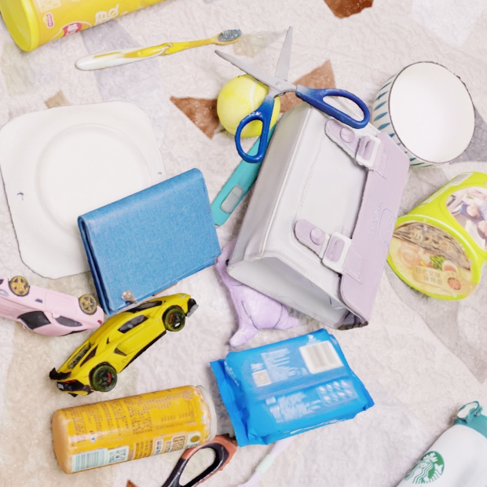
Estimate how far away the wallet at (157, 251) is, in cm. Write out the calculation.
Edge pixels: (88, 268), (212, 216)
Physical span ≈ 12.6 cm
Span in pixels = √((212 - 88)² + (268 - 216)²) = 134 px
Focal length ≈ 720 px
Distance = focal length × physical span / span in pixels = 720 × 12.6 / 134 = 67.7 cm
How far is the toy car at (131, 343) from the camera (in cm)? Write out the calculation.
Edge pixels: (65, 393), (183, 293)
Physical span ≈ 14.4 cm
Span in pixels = √((183 - 65)² + (393 - 293)²) = 155 px
Distance = focal length × physical span / span in pixels = 720 × 14.4 / 155 = 66.9 cm
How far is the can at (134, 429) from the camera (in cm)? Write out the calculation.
Edge pixels: (52, 445), (215, 413)
Physical span ≈ 15.4 cm
Span in pixels = √((215 - 52)² + (445 - 413)²) = 166 px
Distance = focal length × physical span / span in pixels = 720 × 15.4 / 166 = 66.8 cm
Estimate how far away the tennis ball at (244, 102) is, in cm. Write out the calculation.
Edge pixels: (247, 74), (247, 138)
Physical span ≈ 6.6 cm
Span in pixels = 138 - 74 = 64 px
Distance = focal length × physical span / span in pixels = 720 × 6.6 / 64 = 74.2 cm
